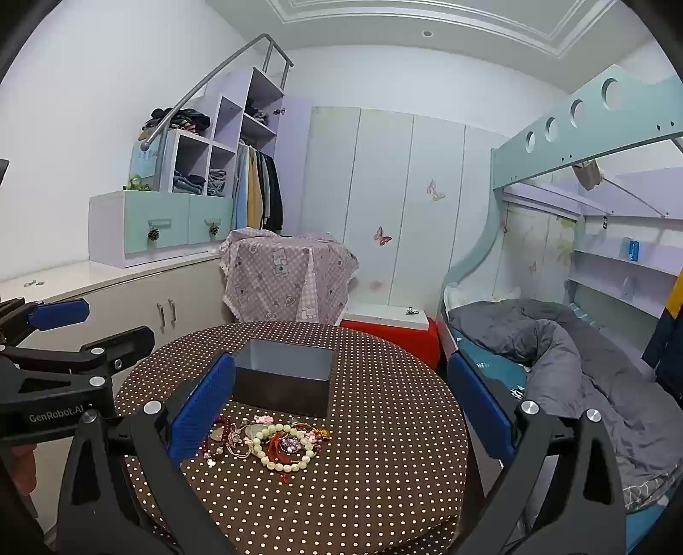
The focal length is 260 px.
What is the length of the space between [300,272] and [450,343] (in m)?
0.92

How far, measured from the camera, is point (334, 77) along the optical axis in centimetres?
165.2

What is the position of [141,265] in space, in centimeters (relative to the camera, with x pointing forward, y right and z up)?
(81.5, -77.5, 5.1)

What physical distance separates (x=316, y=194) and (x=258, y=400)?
1713 mm

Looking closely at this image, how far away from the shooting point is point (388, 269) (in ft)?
6.14

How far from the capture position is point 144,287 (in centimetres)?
75.5

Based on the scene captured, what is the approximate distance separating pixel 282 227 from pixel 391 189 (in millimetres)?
819

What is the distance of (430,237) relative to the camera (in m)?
1.77

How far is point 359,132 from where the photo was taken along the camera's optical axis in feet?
5.62

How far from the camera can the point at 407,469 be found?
24.6cm

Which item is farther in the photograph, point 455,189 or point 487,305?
point 455,189

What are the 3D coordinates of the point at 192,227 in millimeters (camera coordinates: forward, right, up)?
(1092, -701, 240)

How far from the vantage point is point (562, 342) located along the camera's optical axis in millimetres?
716

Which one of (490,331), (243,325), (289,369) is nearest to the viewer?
(289,369)

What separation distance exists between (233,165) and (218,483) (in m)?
1.51

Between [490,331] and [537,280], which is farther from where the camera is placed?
[537,280]

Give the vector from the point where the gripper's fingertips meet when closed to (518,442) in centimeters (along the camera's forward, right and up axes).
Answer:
(-7.7, 5.0, -1.1)

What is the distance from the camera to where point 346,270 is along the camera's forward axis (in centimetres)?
168.6

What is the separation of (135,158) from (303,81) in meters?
1.46

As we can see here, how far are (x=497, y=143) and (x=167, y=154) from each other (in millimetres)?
2074

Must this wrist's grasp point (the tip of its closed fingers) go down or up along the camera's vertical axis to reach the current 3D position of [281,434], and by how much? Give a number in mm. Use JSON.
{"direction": "down", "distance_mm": 149}

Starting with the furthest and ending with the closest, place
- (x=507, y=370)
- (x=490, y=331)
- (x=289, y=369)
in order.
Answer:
(x=490, y=331), (x=507, y=370), (x=289, y=369)

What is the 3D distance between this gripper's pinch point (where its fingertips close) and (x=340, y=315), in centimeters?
153.3

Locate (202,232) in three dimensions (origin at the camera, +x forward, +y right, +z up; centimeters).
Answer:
(117.1, -68.3, 22.8)

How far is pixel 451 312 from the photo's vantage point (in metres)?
1.52

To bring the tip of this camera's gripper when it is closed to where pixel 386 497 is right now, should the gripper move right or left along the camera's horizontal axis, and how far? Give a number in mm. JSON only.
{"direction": "right", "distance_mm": 47}

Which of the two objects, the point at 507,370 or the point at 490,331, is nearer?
the point at 507,370
